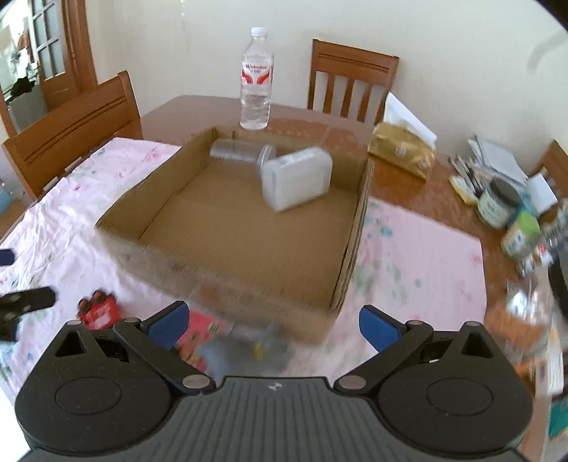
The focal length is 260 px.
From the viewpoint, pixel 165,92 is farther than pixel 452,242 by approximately 103.3cm.
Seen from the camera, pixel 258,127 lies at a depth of 51.8cm.
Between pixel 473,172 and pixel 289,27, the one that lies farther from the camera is pixel 289,27.
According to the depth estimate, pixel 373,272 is 29.9cm from the camera.
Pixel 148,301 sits 26.2cm from the camera.
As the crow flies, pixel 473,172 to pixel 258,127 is 49.4cm.
